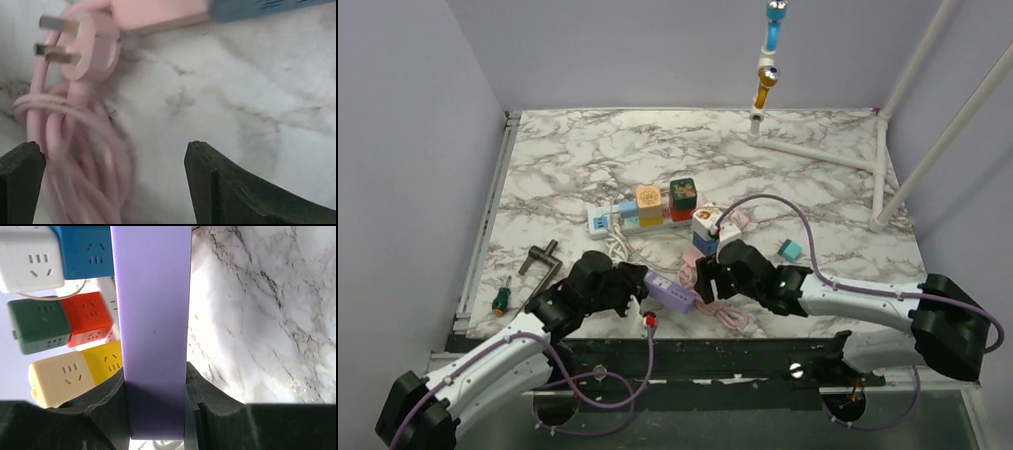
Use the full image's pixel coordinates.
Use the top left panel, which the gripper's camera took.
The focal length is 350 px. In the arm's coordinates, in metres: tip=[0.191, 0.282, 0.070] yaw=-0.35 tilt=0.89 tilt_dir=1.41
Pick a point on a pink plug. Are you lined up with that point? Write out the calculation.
Pink plug: at (81, 49)
Where the gripper would land if lowered straight down: (140, 137)
Offset right in the image: about -0.020 m
Offset up in the image: about 0.047 m
Image right, in the arm's axes = (cos(yaw), sin(yaw)) = (cos(-0.35), sin(-0.35)) = (0.939, -0.343)
Image up, in the arm's axes = (-sin(yaw), cos(yaw)) = (0.343, 0.939)
Move = offset right * image right + offset up * image up = -0.020 * (0.939, -0.343) + 0.047 * (0.343, 0.939) = (-0.003, 0.051) m
Goal = tip + move = (0.191, 0.282) + (-0.003, 0.051) = (0.188, 0.333) m
Distance to move = sqrt((-0.003)^2 + 0.051^2) = 0.051 m
Lined up (within 0.02 m)? 0.051 >= 0.02, so no
